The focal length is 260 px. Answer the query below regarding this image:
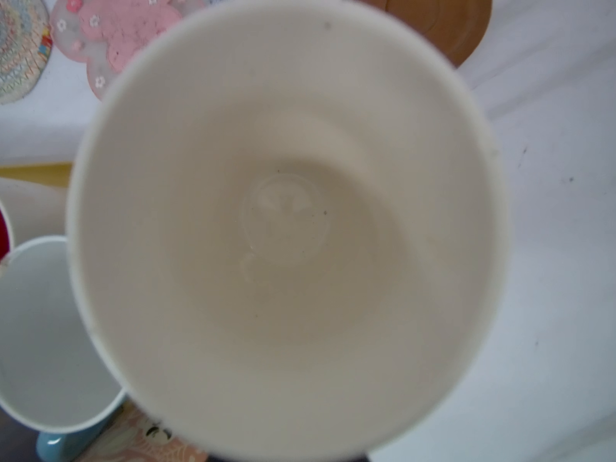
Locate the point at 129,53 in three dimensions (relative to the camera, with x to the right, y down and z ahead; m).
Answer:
(-0.155, -0.144, 0.203)

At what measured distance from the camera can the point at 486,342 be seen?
0.693 feet

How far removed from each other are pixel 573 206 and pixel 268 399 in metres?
0.254

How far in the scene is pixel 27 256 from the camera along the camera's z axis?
0.356 feet

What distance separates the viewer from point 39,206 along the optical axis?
142mm

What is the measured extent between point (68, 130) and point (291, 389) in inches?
10.92

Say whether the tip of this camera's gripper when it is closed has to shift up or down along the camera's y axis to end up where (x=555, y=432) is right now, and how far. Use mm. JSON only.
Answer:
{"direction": "down", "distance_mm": 90}

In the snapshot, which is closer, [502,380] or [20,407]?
[20,407]

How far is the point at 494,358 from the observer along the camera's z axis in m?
0.212

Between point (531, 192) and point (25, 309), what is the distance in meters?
0.330

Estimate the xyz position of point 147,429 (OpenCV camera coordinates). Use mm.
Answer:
(-95, 109, 148)

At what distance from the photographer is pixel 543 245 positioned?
210 millimetres

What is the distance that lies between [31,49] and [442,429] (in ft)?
1.488

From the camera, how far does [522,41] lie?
8.11 inches

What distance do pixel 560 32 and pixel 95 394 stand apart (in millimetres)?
369

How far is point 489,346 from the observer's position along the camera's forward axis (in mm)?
212

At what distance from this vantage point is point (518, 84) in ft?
0.678

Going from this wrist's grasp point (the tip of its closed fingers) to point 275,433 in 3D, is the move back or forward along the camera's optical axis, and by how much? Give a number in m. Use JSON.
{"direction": "back", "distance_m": 0.035}

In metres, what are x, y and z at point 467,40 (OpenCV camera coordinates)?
(0.117, -0.132, 0.197)

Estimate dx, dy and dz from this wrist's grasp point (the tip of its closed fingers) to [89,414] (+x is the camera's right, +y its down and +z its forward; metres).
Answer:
(-0.085, 0.029, 0.012)

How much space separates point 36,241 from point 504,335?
0.964 ft

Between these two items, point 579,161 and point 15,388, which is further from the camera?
point 579,161

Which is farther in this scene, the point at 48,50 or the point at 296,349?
the point at 48,50

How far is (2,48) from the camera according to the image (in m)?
0.199

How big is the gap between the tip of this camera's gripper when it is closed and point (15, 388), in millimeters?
128
